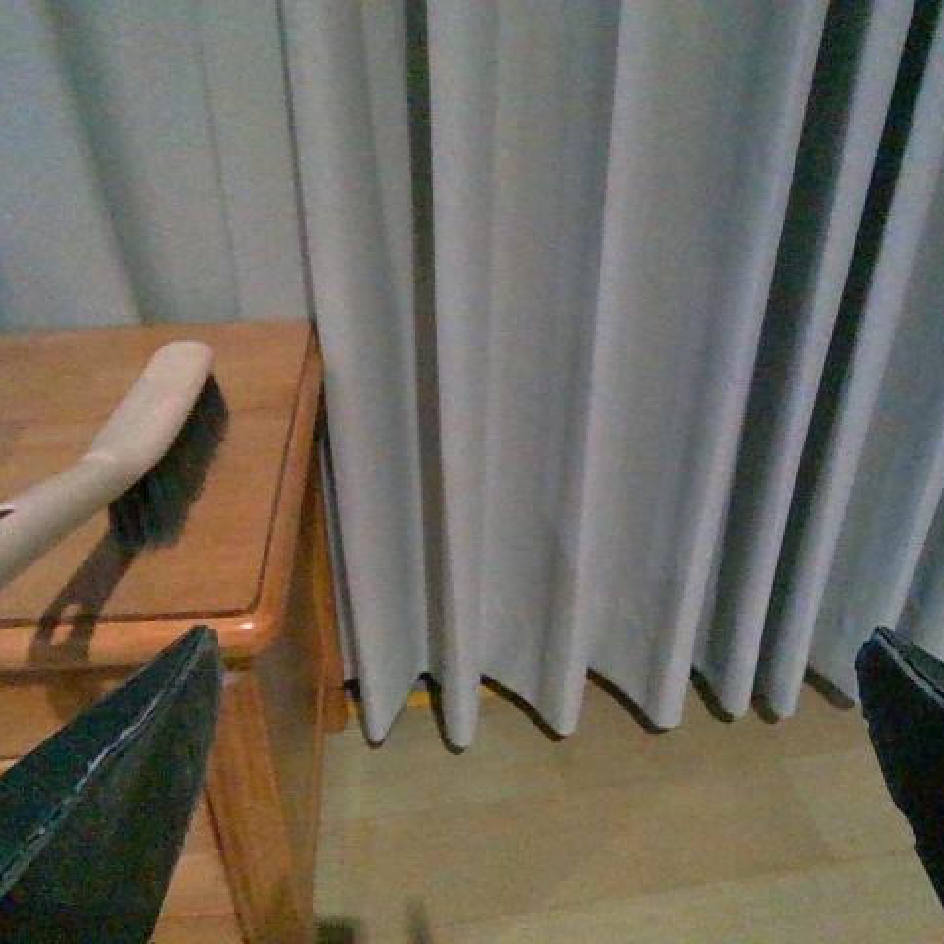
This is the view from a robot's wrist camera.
(1) Check whether the brush seen at (144, 463) sits less than 700 millimetres away from the jaw tips.
Solution: Yes
